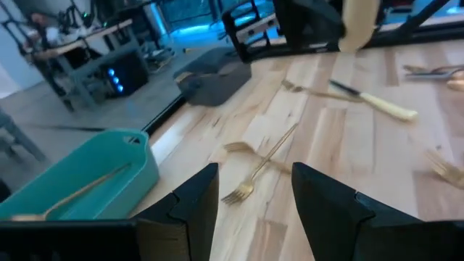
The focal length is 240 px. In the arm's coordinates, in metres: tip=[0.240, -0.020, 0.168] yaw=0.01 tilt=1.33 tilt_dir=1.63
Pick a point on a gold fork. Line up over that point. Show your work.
Gold fork: at (258, 170)
Going straight down, the gripper lands: below the picture
Gap right in the picture ≈ -0.013 m
Gap up in the picture ≈ 0.189 m
Picture right, in the arm's axes = (cos(yaw), sin(yaw)) = (cos(0.01), sin(0.01)) = (1.000, 0.010)
Picture up, in the arm's axes = (-sin(yaw), cos(yaw)) = (-0.010, 1.000)
Move = gap right · picture right + gap up · picture up = -0.013 · (1.000, 0.010) + 0.189 · (-0.010, 1.000) = (-0.015, 0.189) m
Goal = tip + move = (0.240, -0.020) + (-0.015, 0.189) = (0.225, 0.169) m
Distance to move = √((-0.015)² + 0.189²) = 0.190 m
Lined up already (within 0.02 m)? 0.190 ≥ 0.02, so no
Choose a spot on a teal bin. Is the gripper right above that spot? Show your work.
Teal bin: at (80, 180)
Going straight down, the gripper lands: below the picture
Gap right in the picture ≈ -0.323 m
Gap up in the picture ≈ 0.210 m
Picture right, in the arm's axes = (cos(yaw), sin(yaw)) = (cos(0.01), sin(0.01)) = (1.000, 0.010)
Picture up, in the arm's axes = (-sin(yaw), cos(yaw)) = (-0.010, 1.000)
Move = gap right · picture right + gap up · picture up = -0.323 · (1.000, 0.010) + 0.210 · (-0.010, 1.000) = (-0.325, 0.207) m
Goal = tip + move = (0.240, -0.020) + (-0.325, 0.207) = (-0.085, 0.187) m
Distance to move = √((-0.325)² + 0.207²) = 0.385 m
Lined up (within 0.02 m)? 0.385 ≥ 0.02, so no
